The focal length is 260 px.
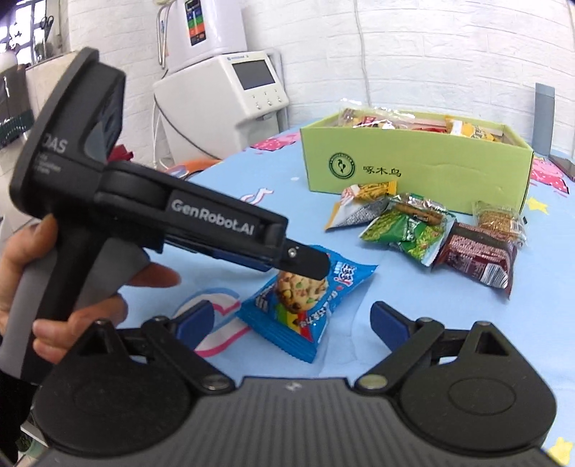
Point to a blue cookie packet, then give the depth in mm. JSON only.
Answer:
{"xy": [306, 298], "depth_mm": 173}

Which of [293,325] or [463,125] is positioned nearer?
[293,325]

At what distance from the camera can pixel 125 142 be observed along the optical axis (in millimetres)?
868

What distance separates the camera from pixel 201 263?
26.8 centimetres

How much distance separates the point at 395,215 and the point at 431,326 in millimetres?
174

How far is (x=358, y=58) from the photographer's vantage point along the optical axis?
0.66 m

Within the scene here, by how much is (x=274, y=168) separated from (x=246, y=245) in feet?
1.27

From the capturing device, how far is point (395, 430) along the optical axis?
39mm

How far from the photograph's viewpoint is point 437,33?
493mm

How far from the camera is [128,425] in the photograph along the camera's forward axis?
0.04 meters

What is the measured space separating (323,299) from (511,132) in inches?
13.44

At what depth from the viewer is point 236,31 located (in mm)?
661

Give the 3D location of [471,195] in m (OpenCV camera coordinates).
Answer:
(0.196, -0.048, 0.251)

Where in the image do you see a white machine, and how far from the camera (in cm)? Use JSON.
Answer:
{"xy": [234, 93], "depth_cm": 67.4}

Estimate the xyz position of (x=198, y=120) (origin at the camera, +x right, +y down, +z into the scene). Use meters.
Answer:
(-0.327, -0.398, 0.798)

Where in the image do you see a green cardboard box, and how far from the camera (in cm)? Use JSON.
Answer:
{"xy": [413, 172], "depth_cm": 27.7}

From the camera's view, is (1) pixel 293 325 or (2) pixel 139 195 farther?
(1) pixel 293 325

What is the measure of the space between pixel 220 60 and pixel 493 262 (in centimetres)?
79.4

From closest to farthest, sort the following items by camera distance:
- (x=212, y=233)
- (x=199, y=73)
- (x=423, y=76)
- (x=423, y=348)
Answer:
(x=423, y=348), (x=212, y=233), (x=423, y=76), (x=199, y=73)

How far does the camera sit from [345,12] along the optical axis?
58.1 centimetres
